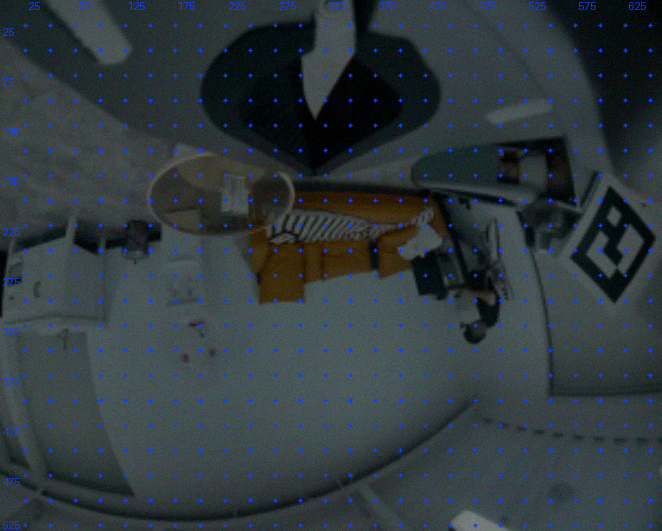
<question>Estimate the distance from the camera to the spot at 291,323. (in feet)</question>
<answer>5.2 feet</answer>
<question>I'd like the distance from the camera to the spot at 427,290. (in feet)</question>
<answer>6.9 feet</answer>
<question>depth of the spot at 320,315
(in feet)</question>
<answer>5.5 feet</answer>
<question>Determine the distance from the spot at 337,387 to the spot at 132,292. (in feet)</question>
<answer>6.2 feet</answer>
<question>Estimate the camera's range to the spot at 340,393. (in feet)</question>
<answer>5.2 feet</answer>
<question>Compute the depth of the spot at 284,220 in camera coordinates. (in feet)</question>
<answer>3.7 feet</answer>
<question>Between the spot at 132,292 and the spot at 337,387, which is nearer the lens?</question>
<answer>the spot at 132,292</answer>
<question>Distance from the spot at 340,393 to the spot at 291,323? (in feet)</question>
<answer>2.6 feet</answer>
